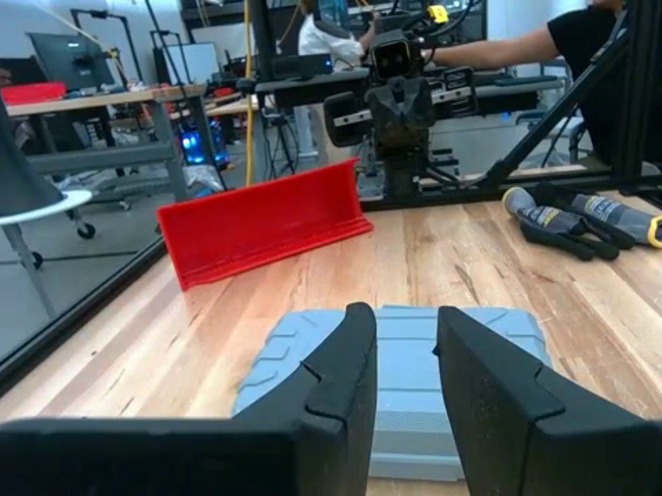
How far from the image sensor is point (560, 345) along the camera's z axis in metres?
0.333

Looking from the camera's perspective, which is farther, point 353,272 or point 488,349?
point 353,272

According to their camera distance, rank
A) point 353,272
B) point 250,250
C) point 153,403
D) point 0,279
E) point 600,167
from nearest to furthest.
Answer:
point 153,403, point 353,272, point 250,250, point 600,167, point 0,279

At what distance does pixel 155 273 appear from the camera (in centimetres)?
58.8

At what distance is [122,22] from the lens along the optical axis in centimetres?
356.4

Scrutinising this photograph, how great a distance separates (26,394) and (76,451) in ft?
1.463

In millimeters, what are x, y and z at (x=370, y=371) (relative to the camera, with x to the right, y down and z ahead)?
(7, 21, 77)

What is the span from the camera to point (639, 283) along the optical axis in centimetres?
38.5

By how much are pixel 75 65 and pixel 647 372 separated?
3915 mm

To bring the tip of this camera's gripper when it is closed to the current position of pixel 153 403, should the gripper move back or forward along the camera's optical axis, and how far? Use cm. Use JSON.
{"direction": "forward", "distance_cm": 25.0}

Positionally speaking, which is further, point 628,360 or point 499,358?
point 628,360

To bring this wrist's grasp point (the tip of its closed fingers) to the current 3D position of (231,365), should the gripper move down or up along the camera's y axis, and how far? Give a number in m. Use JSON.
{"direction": "down", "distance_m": 0.079}

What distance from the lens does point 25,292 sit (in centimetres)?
260.9

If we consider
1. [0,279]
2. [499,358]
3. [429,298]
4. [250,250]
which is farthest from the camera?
[0,279]

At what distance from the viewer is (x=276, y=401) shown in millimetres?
62

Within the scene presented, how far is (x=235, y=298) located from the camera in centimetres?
49.4

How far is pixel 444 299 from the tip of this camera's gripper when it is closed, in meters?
0.331

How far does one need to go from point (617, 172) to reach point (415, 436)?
610 mm

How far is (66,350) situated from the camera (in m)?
0.453

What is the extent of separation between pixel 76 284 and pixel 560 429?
2925mm

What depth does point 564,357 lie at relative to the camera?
0.321 m

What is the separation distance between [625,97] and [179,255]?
2.146 ft

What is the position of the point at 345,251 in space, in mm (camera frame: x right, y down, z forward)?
(19, 4, 560)

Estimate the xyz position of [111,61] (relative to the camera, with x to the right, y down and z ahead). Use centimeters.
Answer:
(-164.9, -140.9, 351.9)

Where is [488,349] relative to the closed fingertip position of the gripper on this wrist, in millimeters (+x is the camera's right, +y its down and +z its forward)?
(8, -2, -30)

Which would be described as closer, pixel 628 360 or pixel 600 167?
pixel 628 360

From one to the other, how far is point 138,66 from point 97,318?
11.851 ft
